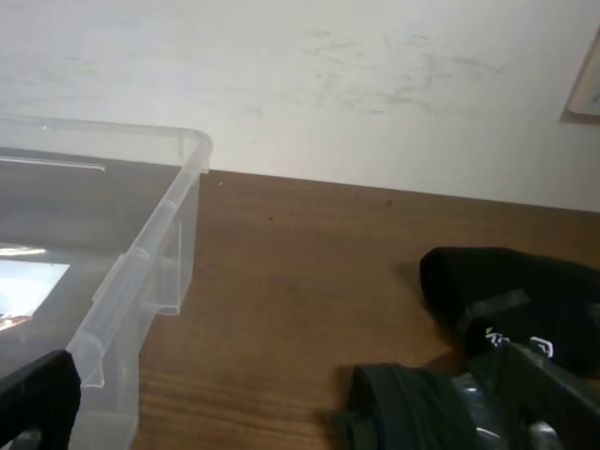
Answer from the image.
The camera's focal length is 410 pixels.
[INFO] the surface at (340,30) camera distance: 0.511 meters.
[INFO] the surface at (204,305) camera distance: 0.361 meters.
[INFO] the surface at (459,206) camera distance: 0.599 meters.
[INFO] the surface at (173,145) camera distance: 0.334 meters.
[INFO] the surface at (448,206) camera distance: 0.595 meters.
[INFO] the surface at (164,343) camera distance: 0.317 meters.
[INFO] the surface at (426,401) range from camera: 0.247 meters.
